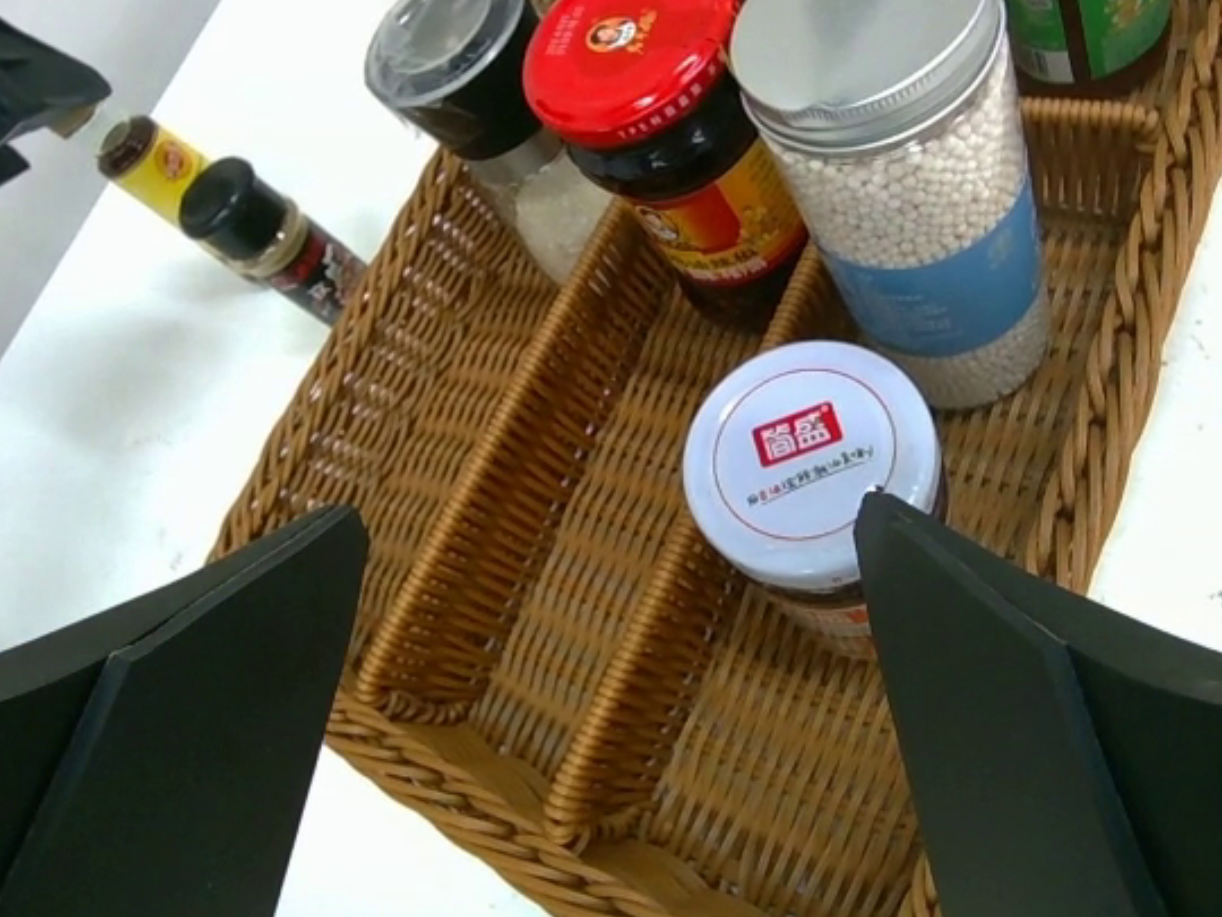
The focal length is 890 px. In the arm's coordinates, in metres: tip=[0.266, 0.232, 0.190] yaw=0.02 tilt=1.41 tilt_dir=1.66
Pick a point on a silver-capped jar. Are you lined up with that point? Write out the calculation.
Silver-capped jar: pixel (872, 57)
Going straight down, the gripper lands at: (851, 699)
Gap right in the picture ≈ 0.056 m
Gap up in the picture ≈ 0.096 m
Picture right, in the arm's axes = (cos(yaw), sin(yaw)) = (cos(0.02), sin(0.02)) = (1.000, 0.020)
Picture up, in the arm's axes = (-sin(yaw), cos(yaw)) = (-0.020, 1.000)
Move = gap right × picture right + gap up × picture up = 0.056 × (1.000, 0.020) + 0.096 × (-0.020, 1.000) = (0.054, 0.097) m
New position = tip + move = (0.266, 0.232) + (0.054, 0.097) = (0.320, 0.329) m
Distance to move = √(0.054² + 0.097²) = 0.111 m
Lined up (within 0.02 m)? 0.111 ≥ 0.02, so no
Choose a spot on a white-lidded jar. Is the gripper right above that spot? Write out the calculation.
White-lidded jar: pixel (818, 424)
Going straight down, the gripper lands at: (851, 699)
Gap right in the picture ≈ 0.022 m (measured parallel to the ground, though from here the point appears left of the landing spot)
Gap up in the picture ≈ 0.045 m
Picture right, in the arm's axes = (cos(yaw), sin(yaw)) = (cos(0.02), sin(0.02)) = (1.000, 0.020)
Picture up, in the arm's axes = (-sin(yaw), cos(yaw)) = (-0.020, 1.000)
Move = gap right × picture right + gap up × picture up = 0.022 × (1.000, 0.020) + 0.045 × (-0.020, 1.000) = (0.021, 0.045) m
New position = tip + move = (0.266, 0.232) + (0.021, 0.045) = (0.287, 0.277) m
Distance to move = √(0.021² + 0.045²) = 0.050 m
Lined up (within 0.02 m)? 0.050 ≥ 0.02, so no
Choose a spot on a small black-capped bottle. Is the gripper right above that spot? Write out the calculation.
Small black-capped bottle: pixel (234, 213)
Going straight down, the gripper lands at: (851, 699)
Gap right in the picture ≈ -0.211 m
Gap up in the picture ≈ 0.202 m
Picture right, in the arm's axes = (cos(yaw), sin(yaw)) = (cos(0.02), sin(0.02)) = (1.000, 0.020)
Picture up, in the arm's axes = (-sin(yaw), cos(yaw)) = (-0.020, 1.000)
Move = gap right × picture right + gap up × picture up = -0.211 × (1.000, 0.020) + 0.202 × (-0.020, 1.000) = (-0.215, 0.198) m
New position = tip + move = (0.266, 0.232) + (-0.215, 0.198) = (0.051, 0.430) m
Distance to move = √((-0.215)² + 0.198²) = 0.292 m
Lined up (within 0.02 m)? 0.292 ≥ 0.02, so no
